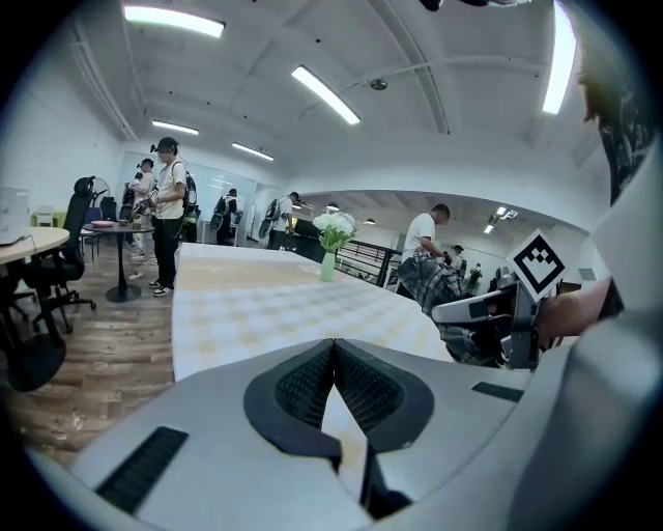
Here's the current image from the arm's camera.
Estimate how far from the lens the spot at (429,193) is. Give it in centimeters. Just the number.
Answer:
288.1
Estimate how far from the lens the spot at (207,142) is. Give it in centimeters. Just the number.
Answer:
369.5
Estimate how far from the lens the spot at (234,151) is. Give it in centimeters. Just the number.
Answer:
448.6
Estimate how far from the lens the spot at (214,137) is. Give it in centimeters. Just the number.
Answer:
377.7
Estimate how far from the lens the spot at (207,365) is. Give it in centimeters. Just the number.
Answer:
16.6
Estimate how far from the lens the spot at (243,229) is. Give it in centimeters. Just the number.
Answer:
574.3
